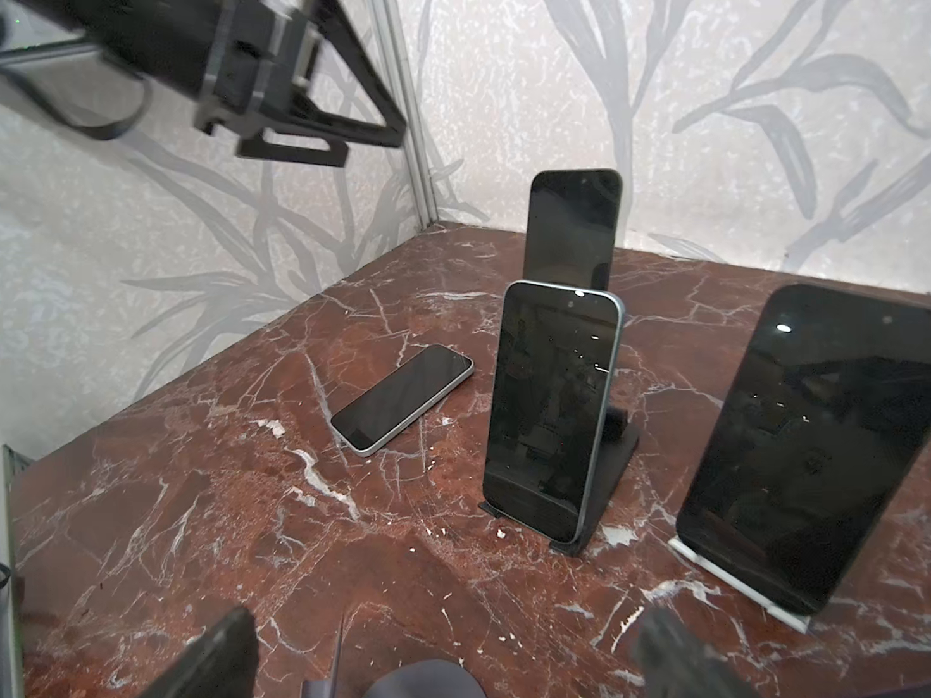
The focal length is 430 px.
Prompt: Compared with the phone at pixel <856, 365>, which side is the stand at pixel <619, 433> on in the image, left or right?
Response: Left

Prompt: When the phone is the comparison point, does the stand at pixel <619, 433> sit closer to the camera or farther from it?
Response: Farther

